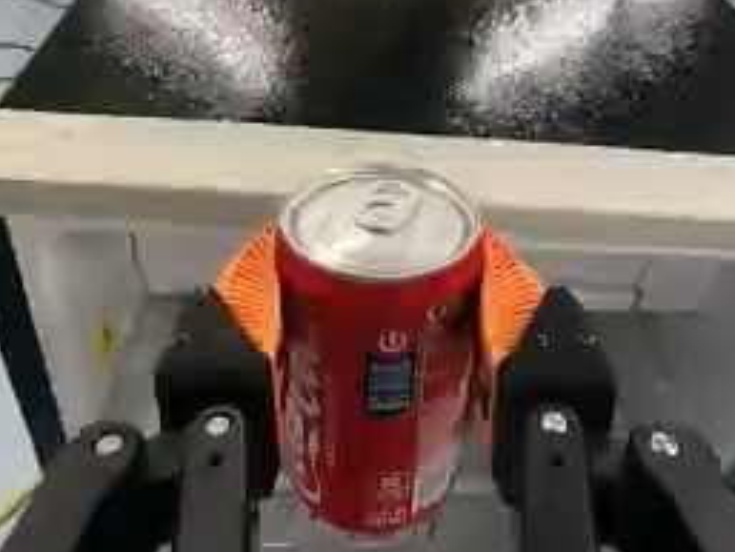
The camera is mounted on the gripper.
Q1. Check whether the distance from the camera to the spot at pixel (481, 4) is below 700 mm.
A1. yes

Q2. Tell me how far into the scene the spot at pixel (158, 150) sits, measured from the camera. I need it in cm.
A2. approx. 31.6 cm

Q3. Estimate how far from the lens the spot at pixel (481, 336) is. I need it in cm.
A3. approx. 16.2 cm

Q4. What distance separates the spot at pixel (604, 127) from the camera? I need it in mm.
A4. approx. 362 mm

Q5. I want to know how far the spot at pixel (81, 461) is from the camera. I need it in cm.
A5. approx. 12.8 cm

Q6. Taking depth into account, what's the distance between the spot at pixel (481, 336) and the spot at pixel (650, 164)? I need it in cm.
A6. approx. 22.3 cm

